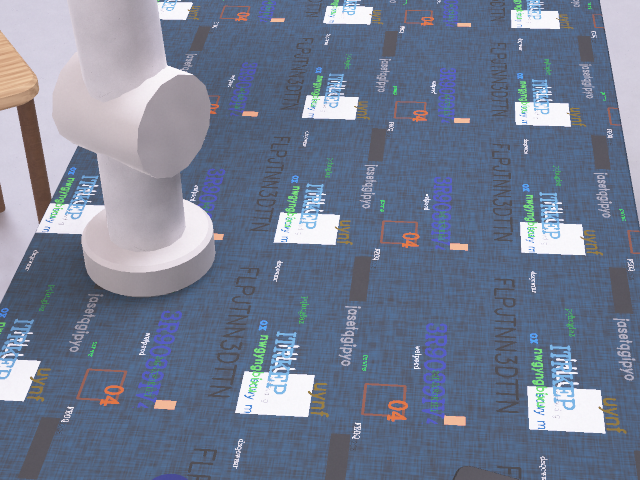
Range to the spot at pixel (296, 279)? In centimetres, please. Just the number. 113.8
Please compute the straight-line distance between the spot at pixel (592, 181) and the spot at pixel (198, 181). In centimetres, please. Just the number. 39.6
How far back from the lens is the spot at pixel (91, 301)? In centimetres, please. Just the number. 111.9
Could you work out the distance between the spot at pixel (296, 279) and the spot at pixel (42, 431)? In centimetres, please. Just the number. 27.3
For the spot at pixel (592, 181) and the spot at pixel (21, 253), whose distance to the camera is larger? spot at pixel (21, 253)
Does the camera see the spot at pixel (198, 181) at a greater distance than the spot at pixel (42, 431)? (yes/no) Yes.
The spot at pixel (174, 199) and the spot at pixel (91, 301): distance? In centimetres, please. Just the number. 11.8
